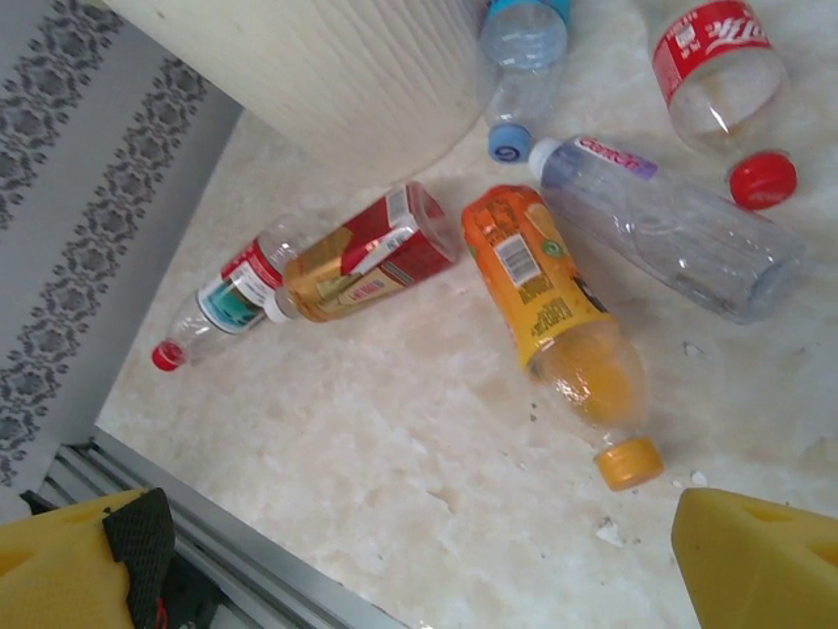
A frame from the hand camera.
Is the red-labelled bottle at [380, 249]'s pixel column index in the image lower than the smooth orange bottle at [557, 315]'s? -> yes
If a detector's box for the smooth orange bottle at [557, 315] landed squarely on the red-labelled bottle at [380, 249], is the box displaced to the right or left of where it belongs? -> left
